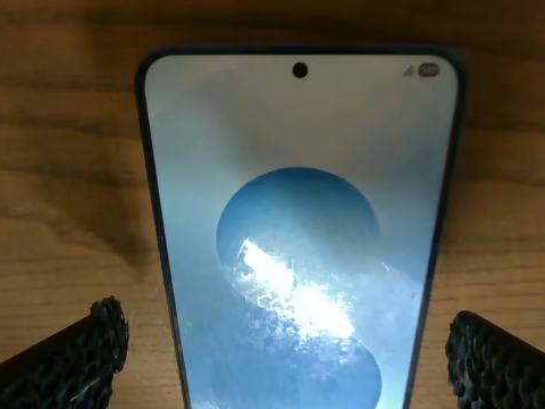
Q: Which of the point at <245, 348> and the point at <268, 197> is at the greater distance from the camera?
A: point at <245, 348>
Q: quick q: the point at <348, 240> under 8.2 inches from the cam?
A: Yes
Q: How far away from the viewer does the point at <40, 276> sit? [inches] Just the number.
A: 4.5
Q: How far is the point at <73, 341> located from the point at <348, 240>? [inches] Just the number.
A: 2.7
Q: Need to know how much deeper the point at <174, 381> is than the point at <542, 366>. [inches] Just the number.
A: 2.6
